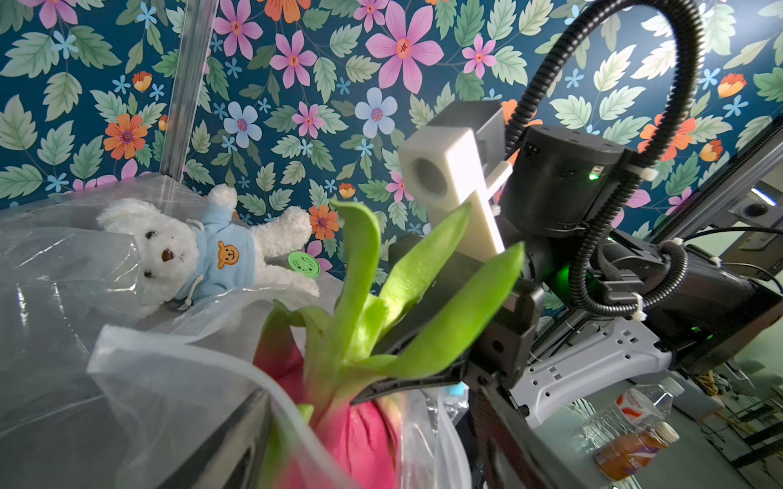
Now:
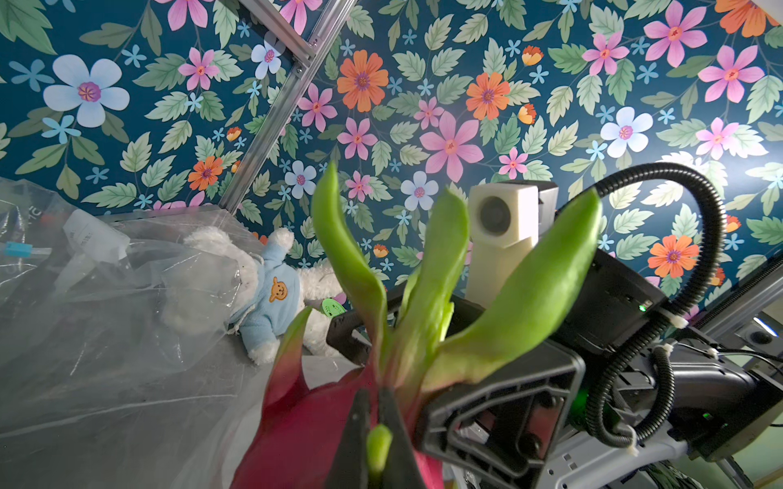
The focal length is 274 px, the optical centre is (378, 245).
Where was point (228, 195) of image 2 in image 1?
[167, 159]
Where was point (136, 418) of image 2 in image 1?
[82, 415]
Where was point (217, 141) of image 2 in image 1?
[123, 94]
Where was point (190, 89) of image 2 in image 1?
[49, 27]
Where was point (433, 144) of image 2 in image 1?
[382, 50]
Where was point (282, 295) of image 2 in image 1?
[233, 259]
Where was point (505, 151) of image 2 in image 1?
[468, 42]
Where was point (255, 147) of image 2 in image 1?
[178, 94]
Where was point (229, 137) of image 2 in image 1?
[138, 86]
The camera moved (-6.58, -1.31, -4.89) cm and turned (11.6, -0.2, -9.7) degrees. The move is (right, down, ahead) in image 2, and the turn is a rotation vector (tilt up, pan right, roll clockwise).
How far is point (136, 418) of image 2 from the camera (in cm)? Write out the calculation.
Same point in image 1: (82, 415)
Lens distortion: small, but non-square pixels can throw off triangulation
Depth: about 29.1 cm
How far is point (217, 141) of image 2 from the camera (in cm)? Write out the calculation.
Same point in image 1: (123, 94)
Lens distortion: small, but non-square pixels can throw off triangulation
Depth: about 57.1 cm
